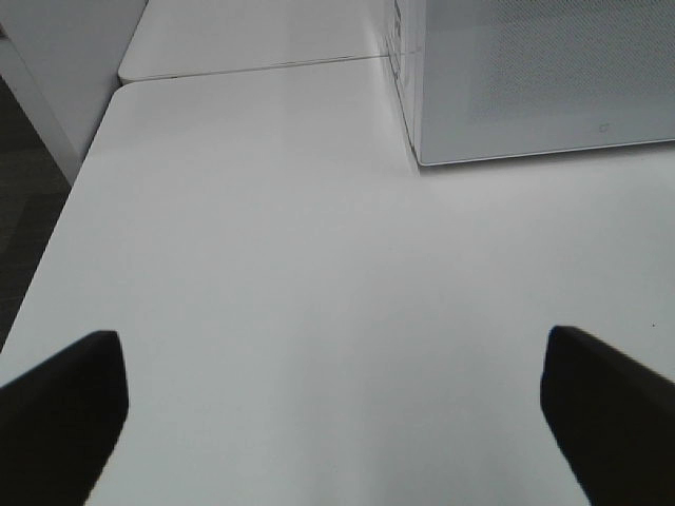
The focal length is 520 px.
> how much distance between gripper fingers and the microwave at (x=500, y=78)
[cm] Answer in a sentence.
The fingertips are 39.2 centimeters from the microwave.
